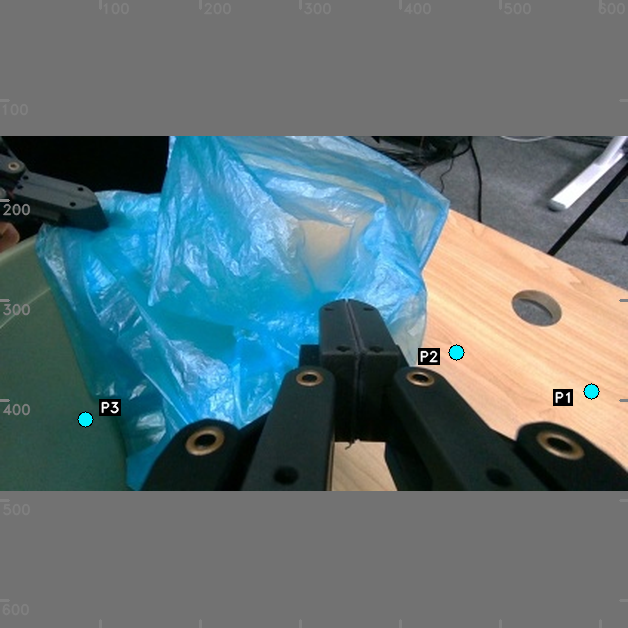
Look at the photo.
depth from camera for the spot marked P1 30.2 cm
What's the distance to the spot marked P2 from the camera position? 33.8 cm
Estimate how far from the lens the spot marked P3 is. 24.7 cm
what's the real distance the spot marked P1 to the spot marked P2 12.2 cm
